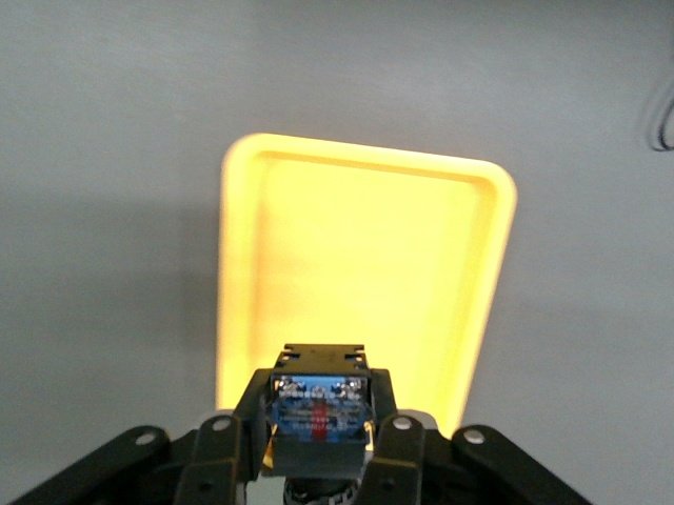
Which is more close to camera, the point at (477, 442) or the point at (418, 293)? Reply in plain English.
The point at (477, 442), I think.
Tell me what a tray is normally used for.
A tray is normally used for holding or carrying items.
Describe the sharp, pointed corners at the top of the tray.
The tray's top corners are actually rounded, not sharp or pointed.
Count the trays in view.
There is one tray.
